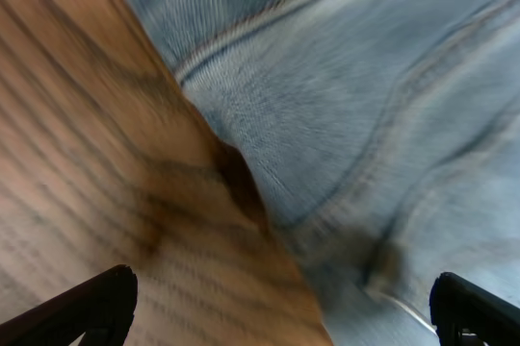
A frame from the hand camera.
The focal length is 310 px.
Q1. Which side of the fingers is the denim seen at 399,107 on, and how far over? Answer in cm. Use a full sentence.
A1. The lateral move that lines the hand up with the denim seen at 399,107 is 4.7cm right.

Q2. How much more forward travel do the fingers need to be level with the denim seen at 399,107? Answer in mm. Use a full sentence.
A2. The forward distance from the fingertips along the approach axis to the denim seen at 399,107 is 58mm.

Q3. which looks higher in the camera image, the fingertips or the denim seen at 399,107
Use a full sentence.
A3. The denim seen at 399,107 is higher in the camera image.

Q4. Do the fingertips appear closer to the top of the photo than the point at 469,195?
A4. No.

